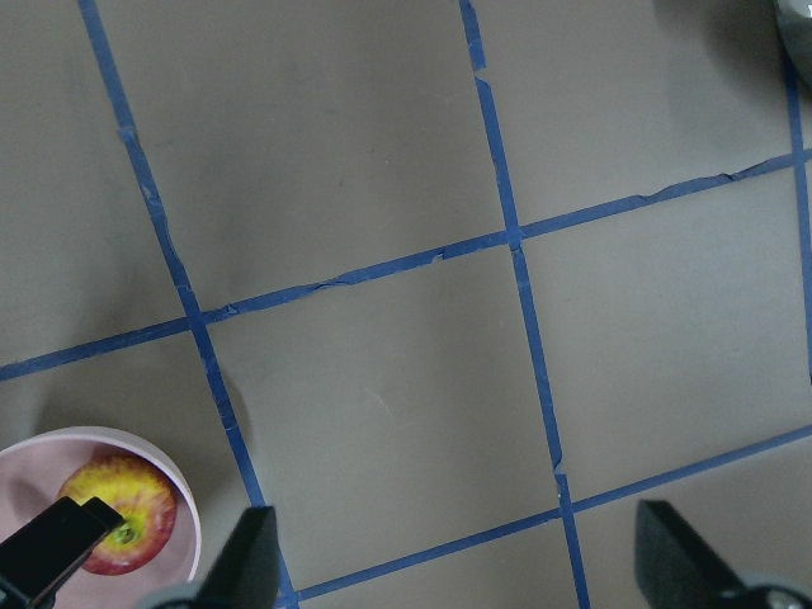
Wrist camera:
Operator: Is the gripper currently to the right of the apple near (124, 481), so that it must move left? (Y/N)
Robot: Y.
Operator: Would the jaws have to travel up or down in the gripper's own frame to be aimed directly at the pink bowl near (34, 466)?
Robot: Down.
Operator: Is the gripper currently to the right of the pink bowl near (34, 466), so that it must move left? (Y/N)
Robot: Y.
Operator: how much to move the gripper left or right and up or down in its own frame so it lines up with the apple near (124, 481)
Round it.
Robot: Left: 20cm and down: 8cm.
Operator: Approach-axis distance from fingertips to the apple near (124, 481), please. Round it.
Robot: 22cm.
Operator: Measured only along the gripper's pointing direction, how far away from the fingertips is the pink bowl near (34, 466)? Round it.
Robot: 25cm.
